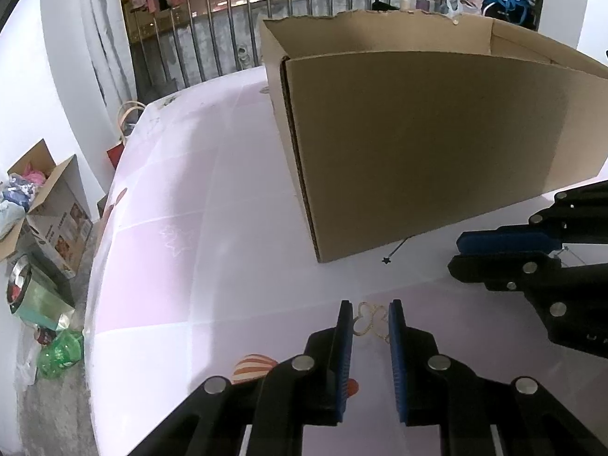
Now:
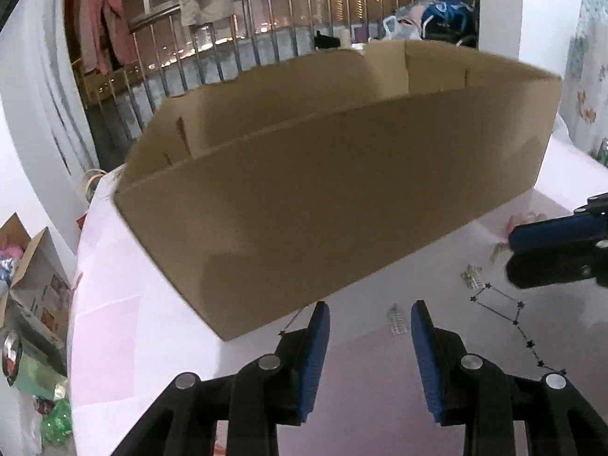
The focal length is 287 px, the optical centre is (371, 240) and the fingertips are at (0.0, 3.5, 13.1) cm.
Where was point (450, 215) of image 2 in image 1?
[523, 183]
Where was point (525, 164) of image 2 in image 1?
[592, 153]
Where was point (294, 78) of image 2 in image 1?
[388, 26]
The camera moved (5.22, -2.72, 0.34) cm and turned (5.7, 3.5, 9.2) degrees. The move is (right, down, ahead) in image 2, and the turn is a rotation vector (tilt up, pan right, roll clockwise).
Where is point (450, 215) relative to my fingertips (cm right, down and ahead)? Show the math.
In image 1: (523, 183)
Lens distortion: too large to triangulate
Depth ≈ 19.1 cm
Right of the camera ≈ 5.4 cm
Down from the camera ≈ -1.8 cm
From the fingertips = (right, down, depth) − fingertips = (5.4, -1.8, 19.1) − (0.0, 3.5, 13.1) = (5.4, -5.3, 6.0) cm
Between the fingers? no
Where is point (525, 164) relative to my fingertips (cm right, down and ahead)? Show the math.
In image 1: (592, 153)
Lens distortion: too large to triangulate
Depth ≈ 20.7 cm
Right of the camera ≈ 12.7 cm
Down from the camera ≈ -6.4 cm
From the fingertips = (right, down, depth) − fingertips = (12.7, -6.4, 20.7) − (0.0, 3.5, 13.1) = (12.7, -9.9, 7.6) cm
Between the fingers? no
